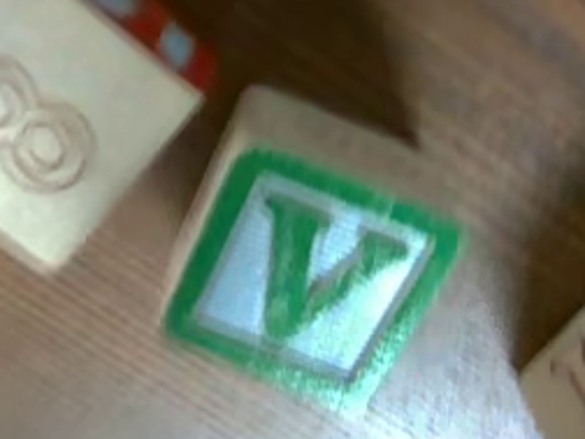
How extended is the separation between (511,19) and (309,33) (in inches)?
1.11

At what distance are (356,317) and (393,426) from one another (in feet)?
0.17

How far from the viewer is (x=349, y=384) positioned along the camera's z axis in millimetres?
100

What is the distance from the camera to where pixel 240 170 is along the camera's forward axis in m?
0.09

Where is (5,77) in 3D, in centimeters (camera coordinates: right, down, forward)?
(-3.3, -1.6, 8.3)

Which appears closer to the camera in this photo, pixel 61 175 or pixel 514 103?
pixel 61 175

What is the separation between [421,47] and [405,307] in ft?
0.14

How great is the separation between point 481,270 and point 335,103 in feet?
0.12

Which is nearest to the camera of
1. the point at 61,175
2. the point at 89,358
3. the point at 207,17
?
the point at 61,175

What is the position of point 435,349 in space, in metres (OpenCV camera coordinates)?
(0.023, 0.022, 0.134)

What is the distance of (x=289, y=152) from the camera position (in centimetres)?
8.9

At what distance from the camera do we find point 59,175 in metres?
0.09

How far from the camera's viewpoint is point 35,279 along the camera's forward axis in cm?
12.7

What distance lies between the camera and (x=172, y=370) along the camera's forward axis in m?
0.13

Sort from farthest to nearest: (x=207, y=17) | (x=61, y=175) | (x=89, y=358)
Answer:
1. (x=89, y=358)
2. (x=207, y=17)
3. (x=61, y=175)

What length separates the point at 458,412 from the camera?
0.454ft

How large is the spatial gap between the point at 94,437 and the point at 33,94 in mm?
79

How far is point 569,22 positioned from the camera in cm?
11.5

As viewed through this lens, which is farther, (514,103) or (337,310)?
(514,103)

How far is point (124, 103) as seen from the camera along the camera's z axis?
0.277 feet

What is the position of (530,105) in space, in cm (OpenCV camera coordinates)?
(3.4, -1.7, 11.9)

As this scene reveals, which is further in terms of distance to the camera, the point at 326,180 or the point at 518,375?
the point at 518,375
